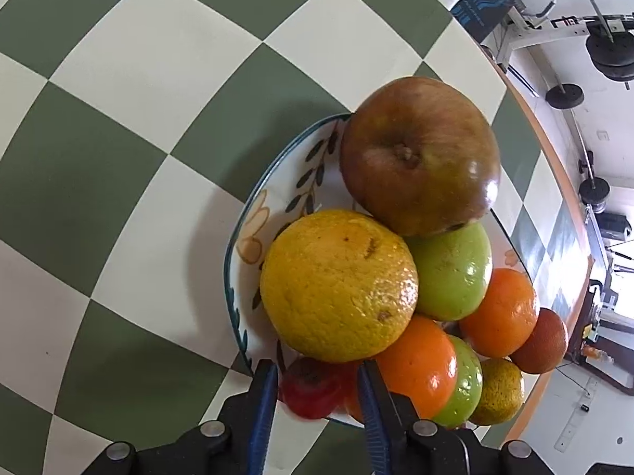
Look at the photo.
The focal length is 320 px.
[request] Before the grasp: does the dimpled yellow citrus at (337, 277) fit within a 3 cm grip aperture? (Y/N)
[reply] N.
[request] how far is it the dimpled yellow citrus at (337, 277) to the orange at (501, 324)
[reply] Approximately 14.3 cm.
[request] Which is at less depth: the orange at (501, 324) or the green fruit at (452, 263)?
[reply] The green fruit.
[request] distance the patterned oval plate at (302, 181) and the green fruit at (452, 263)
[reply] Approximately 8.2 cm.
